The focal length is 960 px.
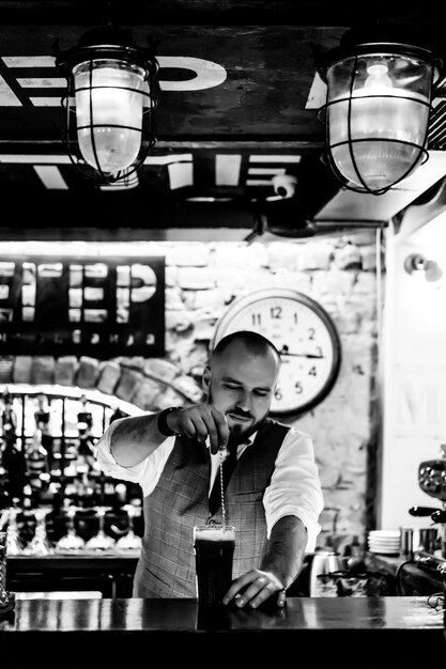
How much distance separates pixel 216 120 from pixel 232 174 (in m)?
1.27

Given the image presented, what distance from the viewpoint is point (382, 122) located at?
270cm

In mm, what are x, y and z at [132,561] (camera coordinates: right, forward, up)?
(-524, 5539, -1311)

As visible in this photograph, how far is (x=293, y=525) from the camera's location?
3.11m

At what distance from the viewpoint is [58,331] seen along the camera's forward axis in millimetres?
5922

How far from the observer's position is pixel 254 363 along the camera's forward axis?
338 centimetres

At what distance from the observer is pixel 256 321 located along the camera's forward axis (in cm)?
588

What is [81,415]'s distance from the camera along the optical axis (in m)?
5.87

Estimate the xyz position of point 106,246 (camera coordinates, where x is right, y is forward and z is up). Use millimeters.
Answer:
(-729, 6008, 552)

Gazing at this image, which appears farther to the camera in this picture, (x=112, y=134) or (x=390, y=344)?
(x=390, y=344)

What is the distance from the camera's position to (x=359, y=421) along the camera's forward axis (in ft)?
19.6

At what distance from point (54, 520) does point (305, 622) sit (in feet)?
11.5

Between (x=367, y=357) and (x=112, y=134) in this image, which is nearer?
(x=112, y=134)

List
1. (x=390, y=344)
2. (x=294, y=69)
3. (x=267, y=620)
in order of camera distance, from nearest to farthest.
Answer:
(x=267, y=620) < (x=294, y=69) < (x=390, y=344)

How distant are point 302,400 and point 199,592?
10.4ft

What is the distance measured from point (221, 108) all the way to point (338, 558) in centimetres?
266

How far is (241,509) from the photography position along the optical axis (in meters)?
3.54

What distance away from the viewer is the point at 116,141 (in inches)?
111

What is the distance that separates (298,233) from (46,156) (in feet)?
5.41

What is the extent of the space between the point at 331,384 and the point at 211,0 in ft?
11.4

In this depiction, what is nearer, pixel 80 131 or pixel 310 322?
pixel 80 131

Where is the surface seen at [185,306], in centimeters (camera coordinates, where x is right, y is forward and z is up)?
(-23, 597, 18)

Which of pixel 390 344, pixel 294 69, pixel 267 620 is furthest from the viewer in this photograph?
pixel 390 344
